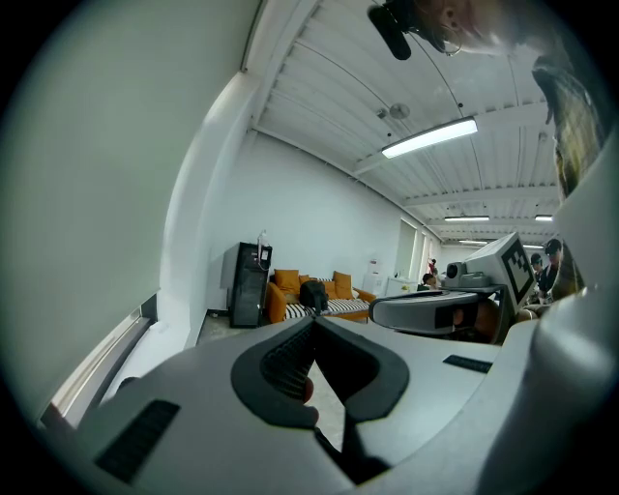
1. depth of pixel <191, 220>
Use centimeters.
75.6 centimeters or so.
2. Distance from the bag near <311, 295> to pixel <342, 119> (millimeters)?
approx 2262 millimeters
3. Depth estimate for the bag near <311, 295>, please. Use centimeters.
Roughly 167.8 centimeters.
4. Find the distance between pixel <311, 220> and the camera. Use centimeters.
I'd say 225.6 centimeters.
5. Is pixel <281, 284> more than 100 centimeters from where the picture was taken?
yep
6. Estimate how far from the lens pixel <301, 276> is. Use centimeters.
215.6 centimeters or so.
